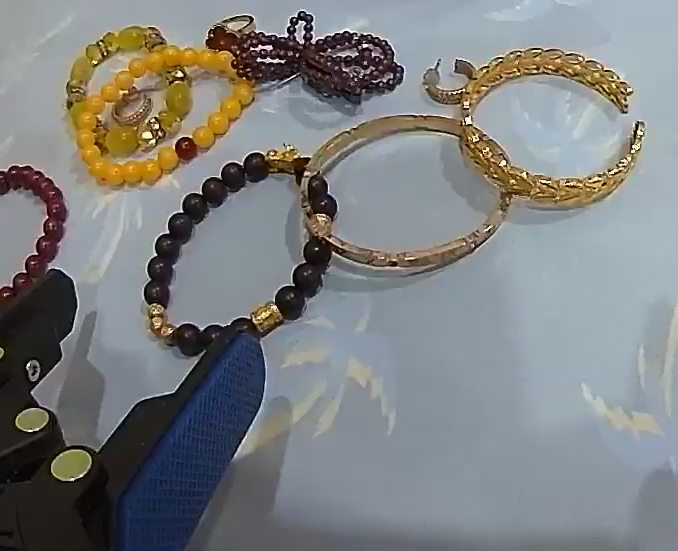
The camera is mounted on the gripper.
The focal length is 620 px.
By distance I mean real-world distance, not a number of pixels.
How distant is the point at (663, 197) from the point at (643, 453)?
about 0.075 meters
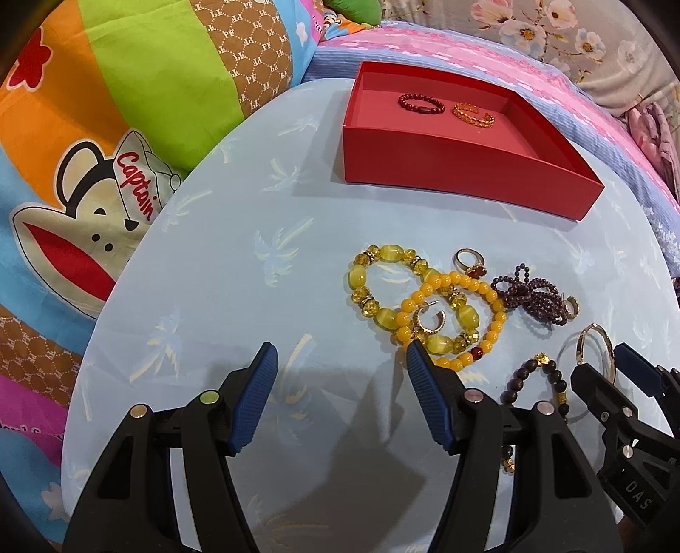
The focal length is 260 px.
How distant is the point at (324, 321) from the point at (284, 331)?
about 0.022 meters
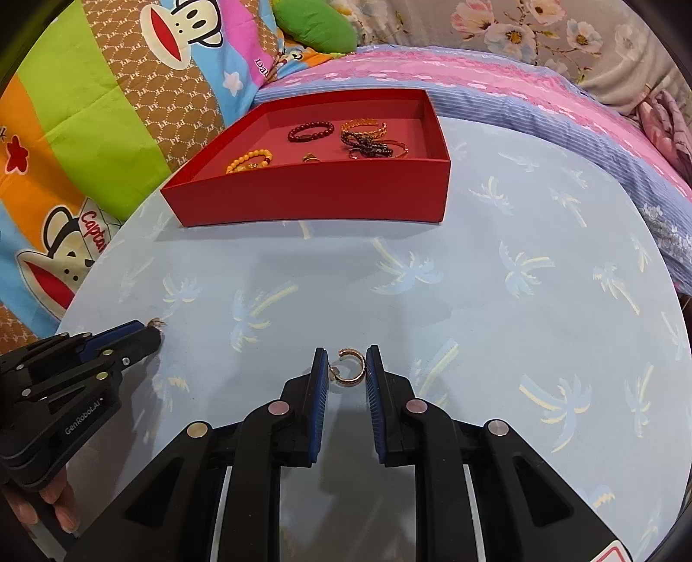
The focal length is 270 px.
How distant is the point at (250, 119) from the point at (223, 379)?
about 0.339 meters
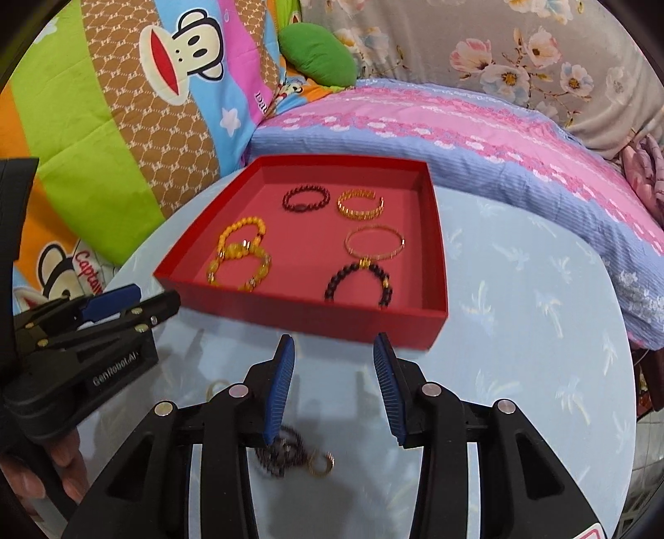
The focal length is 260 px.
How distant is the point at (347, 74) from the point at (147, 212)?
about 0.841 meters
